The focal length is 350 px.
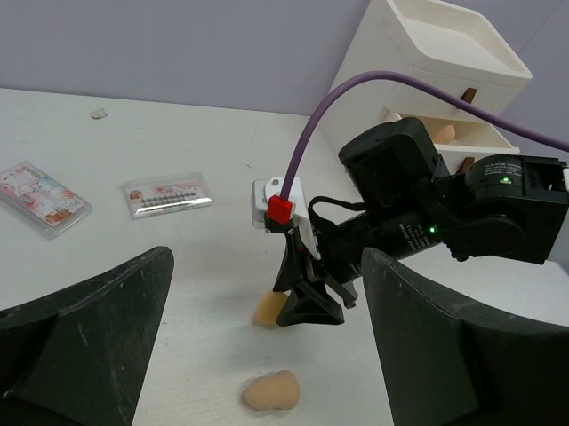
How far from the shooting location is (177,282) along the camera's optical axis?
1.424ft

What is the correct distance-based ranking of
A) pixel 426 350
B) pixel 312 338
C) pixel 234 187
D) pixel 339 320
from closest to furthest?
pixel 426 350 → pixel 339 320 → pixel 312 338 → pixel 234 187

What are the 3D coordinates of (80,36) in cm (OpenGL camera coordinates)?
(-30.7, 28.0, -53.7)

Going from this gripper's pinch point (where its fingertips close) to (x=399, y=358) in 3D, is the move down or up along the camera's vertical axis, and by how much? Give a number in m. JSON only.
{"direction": "down", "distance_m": 0.026}

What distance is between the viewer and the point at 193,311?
1.368 feet

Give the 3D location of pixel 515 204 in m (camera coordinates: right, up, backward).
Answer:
(0.167, 0.008, -0.243)

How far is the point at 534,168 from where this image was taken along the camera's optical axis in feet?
0.87

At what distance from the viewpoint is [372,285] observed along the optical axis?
13.3 cm

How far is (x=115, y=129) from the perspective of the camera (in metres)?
0.57

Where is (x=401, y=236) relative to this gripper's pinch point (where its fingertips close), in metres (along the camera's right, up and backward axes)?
(0.112, -0.001, -0.151)

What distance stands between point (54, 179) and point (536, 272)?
83.7cm

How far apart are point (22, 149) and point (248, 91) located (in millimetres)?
394

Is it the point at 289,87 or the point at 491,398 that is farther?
the point at 289,87

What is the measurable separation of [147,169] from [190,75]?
21.2 cm

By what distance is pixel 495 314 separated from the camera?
0.08 m

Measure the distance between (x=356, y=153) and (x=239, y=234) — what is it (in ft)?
0.89

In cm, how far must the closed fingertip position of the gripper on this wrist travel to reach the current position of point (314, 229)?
19.2

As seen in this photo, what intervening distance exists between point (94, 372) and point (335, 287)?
10.36 inches

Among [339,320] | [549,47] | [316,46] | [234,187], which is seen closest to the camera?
[339,320]

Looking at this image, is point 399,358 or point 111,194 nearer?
point 399,358

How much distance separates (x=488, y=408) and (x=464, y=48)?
72.6cm

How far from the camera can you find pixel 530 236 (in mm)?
251

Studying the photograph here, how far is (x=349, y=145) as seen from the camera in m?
0.30

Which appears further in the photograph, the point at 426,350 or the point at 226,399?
the point at 226,399

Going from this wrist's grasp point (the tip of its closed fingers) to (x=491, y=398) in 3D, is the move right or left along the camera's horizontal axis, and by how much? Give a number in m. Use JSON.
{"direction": "right", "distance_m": 0.043}

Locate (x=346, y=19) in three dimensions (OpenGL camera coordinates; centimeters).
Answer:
(12.5, 35.9, -63.1)

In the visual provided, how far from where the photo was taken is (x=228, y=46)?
0.61m
